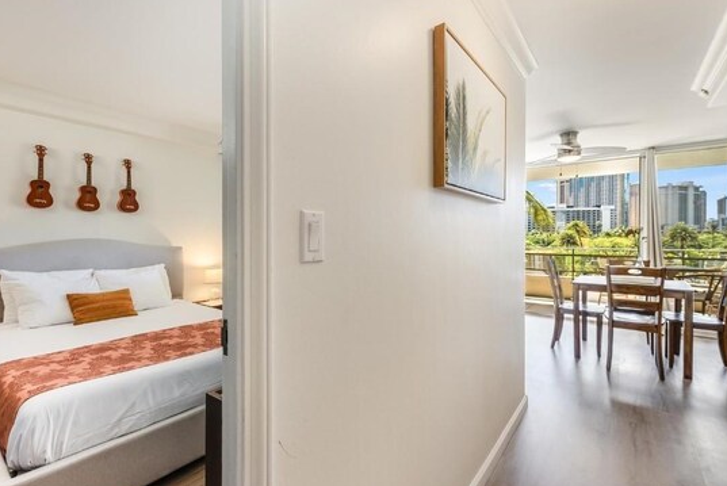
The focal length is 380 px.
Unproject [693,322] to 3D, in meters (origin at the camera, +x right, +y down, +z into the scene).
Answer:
(2.85, 0.68, 3.39)

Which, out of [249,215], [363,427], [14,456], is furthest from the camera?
[14,456]

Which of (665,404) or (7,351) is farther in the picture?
(665,404)

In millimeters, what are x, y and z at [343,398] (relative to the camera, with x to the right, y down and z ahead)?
(-53, 399, 996)

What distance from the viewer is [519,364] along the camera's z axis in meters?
2.58

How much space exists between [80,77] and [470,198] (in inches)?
117

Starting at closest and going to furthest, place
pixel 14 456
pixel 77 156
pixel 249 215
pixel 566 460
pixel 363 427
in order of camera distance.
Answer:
1. pixel 249 215
2. pixel 363 427
3. pixel 14 456
4. pixel 566 460
5. pixel 77 156

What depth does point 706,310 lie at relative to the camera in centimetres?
393

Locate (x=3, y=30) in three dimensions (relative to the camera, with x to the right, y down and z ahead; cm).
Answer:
(-205, -121, 208)

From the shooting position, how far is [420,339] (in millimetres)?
1342

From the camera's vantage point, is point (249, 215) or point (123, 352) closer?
point (249, 215)

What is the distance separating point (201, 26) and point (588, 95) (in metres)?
2.97

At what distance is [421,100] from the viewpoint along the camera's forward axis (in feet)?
4.34

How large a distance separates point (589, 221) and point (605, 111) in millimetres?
2881

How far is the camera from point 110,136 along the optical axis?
3.50m

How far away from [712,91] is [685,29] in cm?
106

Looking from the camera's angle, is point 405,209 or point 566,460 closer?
point 405,209

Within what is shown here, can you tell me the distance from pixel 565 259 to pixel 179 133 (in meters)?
5.87

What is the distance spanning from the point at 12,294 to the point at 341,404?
10.2 feet

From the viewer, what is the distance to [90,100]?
3205 mm

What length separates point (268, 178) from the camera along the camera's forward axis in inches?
29.7

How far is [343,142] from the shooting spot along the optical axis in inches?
38.2

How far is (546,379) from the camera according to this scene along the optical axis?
3201 millimetres
